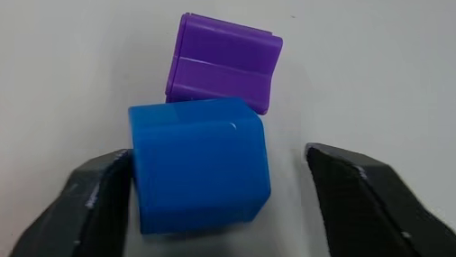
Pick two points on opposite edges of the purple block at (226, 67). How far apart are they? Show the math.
Real span ≈ 3.0 cm
Endpoints: (173, 56), (271, 77)
Span in pixels = √((271 - 173)² + (77 - 56)²) = 100 px
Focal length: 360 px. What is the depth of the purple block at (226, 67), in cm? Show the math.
Distance = focal length · real span / span in pixels = 360 · 3.0 / 100 = 10.8 cm
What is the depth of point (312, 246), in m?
0.099
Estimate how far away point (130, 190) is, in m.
0.103
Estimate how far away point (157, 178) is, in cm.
8.2
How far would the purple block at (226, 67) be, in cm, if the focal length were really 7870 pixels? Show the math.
Distance = focal length · real span / span in pixels = 7870 · 3.0 / 100 = 236.1 cm
